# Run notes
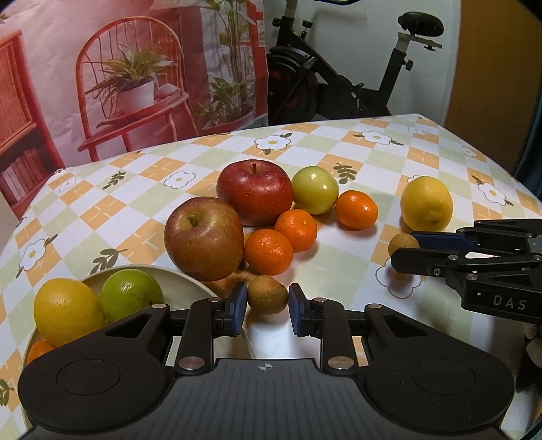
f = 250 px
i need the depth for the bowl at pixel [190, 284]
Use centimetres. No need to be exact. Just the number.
18
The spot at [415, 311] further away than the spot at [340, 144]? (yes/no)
no
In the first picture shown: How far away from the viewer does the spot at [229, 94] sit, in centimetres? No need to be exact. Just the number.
106
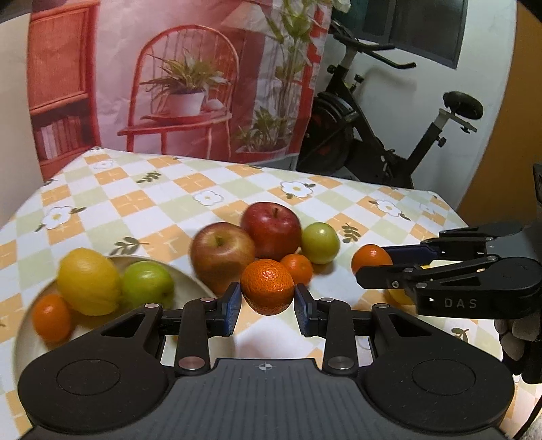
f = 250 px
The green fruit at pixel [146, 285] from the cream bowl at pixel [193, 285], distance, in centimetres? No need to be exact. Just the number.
4
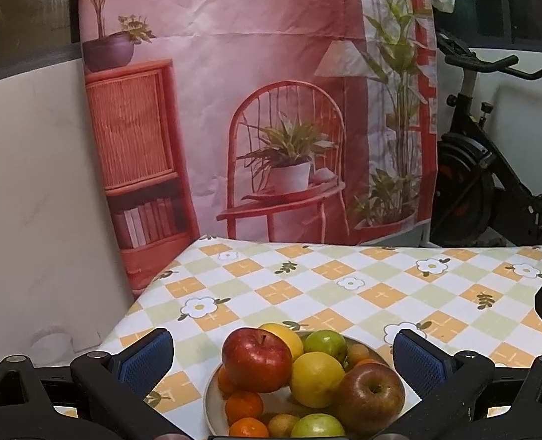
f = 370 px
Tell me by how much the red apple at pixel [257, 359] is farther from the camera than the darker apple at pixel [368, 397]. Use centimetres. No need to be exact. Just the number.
4
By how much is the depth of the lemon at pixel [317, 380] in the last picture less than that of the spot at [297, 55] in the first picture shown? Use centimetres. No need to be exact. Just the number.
79
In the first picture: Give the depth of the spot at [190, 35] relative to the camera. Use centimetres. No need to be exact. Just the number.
74
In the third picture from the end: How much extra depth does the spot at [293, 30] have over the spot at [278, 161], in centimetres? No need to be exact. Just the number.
68
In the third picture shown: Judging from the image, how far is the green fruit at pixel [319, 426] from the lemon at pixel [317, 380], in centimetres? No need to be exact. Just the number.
5
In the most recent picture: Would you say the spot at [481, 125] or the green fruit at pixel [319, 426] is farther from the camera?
spot at [481, 125]
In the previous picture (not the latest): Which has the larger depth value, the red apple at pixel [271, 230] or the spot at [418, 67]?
spot at [418, 67]
